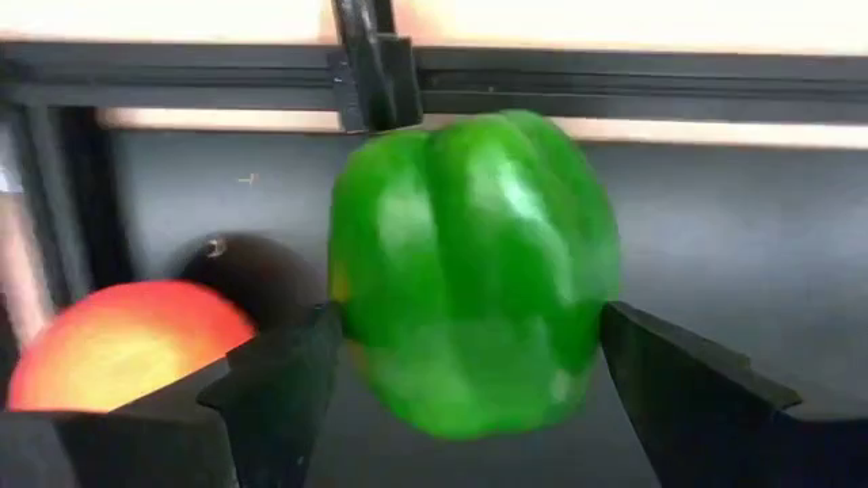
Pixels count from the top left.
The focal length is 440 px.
[INFO] the upright green pepper at 472,271 width across: 2.9 inches
[INFO] depth reading for the upright green pepper at 472,271: 3.8 inches
